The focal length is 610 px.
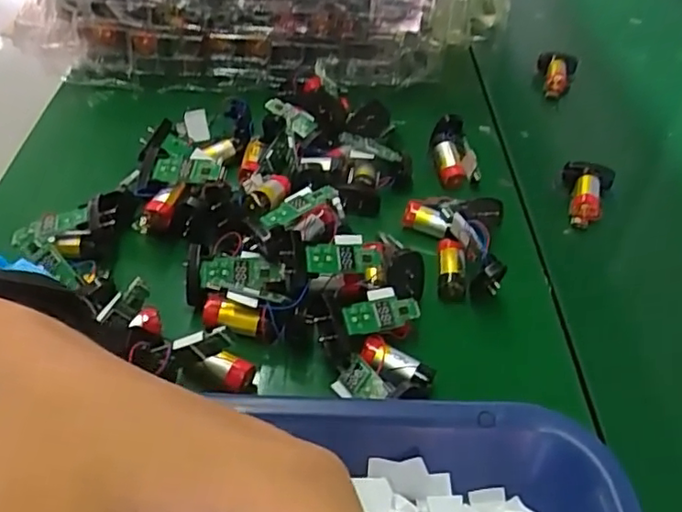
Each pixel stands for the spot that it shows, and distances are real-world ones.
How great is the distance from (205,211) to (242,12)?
0.600ft

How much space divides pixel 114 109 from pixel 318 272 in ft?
0.932

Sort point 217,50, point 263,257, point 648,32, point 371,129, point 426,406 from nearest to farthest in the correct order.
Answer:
point 426,406
point 263,257
point 371,129
point 217,50
point 648,32

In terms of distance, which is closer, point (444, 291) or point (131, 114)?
point (444, 291)

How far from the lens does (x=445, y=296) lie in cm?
34.3

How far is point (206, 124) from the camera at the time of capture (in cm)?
41.4

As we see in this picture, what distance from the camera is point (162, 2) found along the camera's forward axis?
43.4cm

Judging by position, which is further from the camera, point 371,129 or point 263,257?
point 371,129

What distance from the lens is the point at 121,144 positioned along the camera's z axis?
0.528m

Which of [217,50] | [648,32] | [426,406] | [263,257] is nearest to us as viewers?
[426,406]

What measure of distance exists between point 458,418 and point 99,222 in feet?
0.703

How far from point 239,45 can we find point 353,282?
242 mm

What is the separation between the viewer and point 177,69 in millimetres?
483

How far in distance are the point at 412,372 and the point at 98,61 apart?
0.357m

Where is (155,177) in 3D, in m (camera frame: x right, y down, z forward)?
(-0.108, -0.045, 0.357)

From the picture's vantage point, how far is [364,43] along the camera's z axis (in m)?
0.467

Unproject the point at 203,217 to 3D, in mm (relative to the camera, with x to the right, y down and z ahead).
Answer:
(-77, -22, 346)

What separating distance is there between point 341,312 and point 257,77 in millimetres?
256

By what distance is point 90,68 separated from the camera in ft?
1.571

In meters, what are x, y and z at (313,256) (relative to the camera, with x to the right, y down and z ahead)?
(-0.014, 0.000, 0.312)

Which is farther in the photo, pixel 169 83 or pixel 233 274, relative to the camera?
pixel 169 83

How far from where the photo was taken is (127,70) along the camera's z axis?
1.559 ft

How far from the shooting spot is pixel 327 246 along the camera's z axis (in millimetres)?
316
